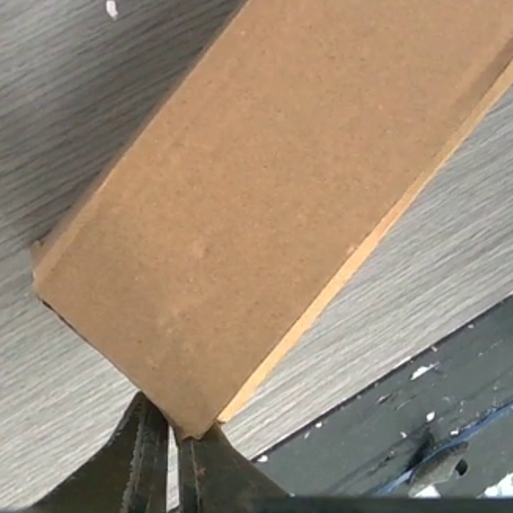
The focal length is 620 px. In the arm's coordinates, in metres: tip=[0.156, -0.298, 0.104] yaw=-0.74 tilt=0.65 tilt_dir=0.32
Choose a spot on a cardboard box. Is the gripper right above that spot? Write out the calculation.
Cardboard box: pixel (352, 72)
Where the gripper would land: (87, 311)
Offset right in the picture ≈ 0.032 m
Offset up in the picture ≈ 0.076 m
Picture right, in the arm's axes = (cos(yaw), sin(yaw)) = (cos(-0.74), sin(-0.74)) = (0.738, -0.674)
Picture up, in the arm's axes = (-sin(yaw), cos(yaw)) = (0.674, 0.738)
Move = offset right · picture right + offset up · picture up = 0.032 · (0.738, -0.674) + 0.076 · (0.674, 0.738) = (0.075, 0.035) m
Goal = tip + move = (0.156, -0.298) + (0.075, 0.035) = (0.231, -0.263) m
Length of the move = √(0.075² + 0.035²) = 0.083 m
Lined up (within 0.02 m)? 0.083 ≥ 0.02, so no
